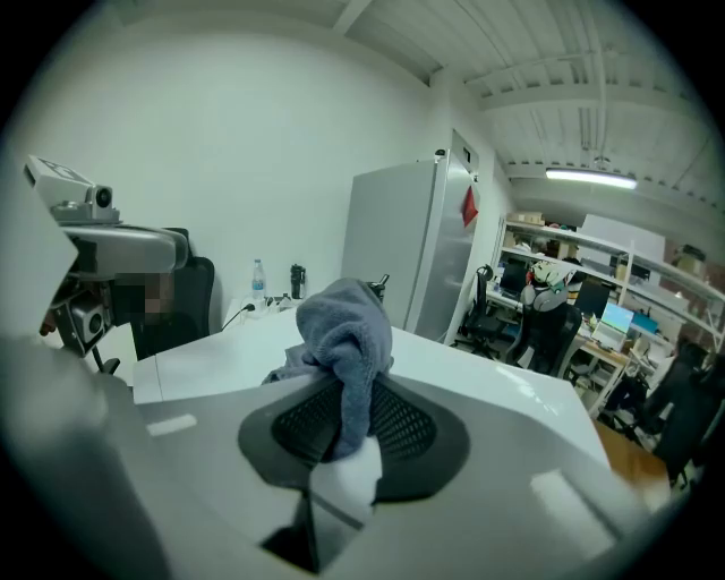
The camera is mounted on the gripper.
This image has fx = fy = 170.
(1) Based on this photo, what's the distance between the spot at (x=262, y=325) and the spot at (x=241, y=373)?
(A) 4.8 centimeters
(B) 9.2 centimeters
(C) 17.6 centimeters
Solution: (B)
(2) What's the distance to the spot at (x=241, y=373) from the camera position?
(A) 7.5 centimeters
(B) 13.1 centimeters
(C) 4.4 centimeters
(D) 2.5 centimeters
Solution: (B)
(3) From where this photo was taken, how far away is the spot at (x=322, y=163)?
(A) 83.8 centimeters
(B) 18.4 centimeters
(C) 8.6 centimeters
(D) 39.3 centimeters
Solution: (A)
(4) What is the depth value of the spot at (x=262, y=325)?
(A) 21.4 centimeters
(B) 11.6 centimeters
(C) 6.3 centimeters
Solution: (A)
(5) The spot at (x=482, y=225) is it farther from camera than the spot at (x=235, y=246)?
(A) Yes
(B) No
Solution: (A)
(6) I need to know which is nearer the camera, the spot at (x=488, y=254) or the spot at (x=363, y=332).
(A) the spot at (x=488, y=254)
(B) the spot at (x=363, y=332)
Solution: (B)
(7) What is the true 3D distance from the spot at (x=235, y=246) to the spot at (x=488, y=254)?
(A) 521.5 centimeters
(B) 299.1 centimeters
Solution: (B)
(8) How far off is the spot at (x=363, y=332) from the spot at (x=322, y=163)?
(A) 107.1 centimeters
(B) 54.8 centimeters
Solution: (A)
